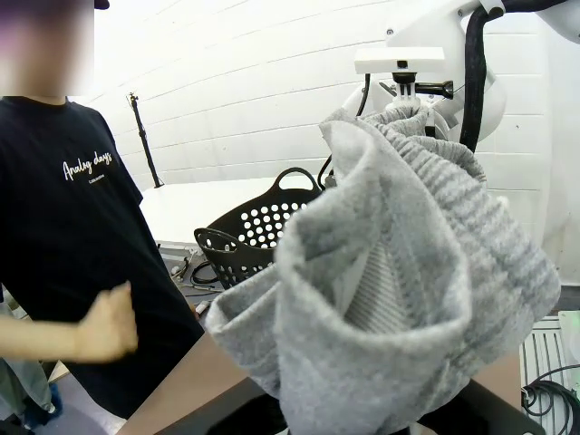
The distance from the camera to the spot at pixel (528,46) is 1.02 meters.
Between the spot at pixel (53,372) and the spot at pixel (228,173), the distance is 1.80 meters.
Checking the spot at pixel (159,410) against the spot at pixel (53,372), the one with less depth is the spot at pixel (159,410).
The spot at pixel (231,164) lies at roughly 1.96 meters from the camera.
The Euclidean distance from the spot at pixel (528,46) to the spot at pixel (207,127) measures 1.79 meters.
The image puts the spot at pixel (228,173) at a depth of 2.01 meters.
The image puts the spot at pixel (255,188) at a depth of 1.31 meters.
Looking through the camera, the spot at pixel (207,127) is about 1.90 meters away.
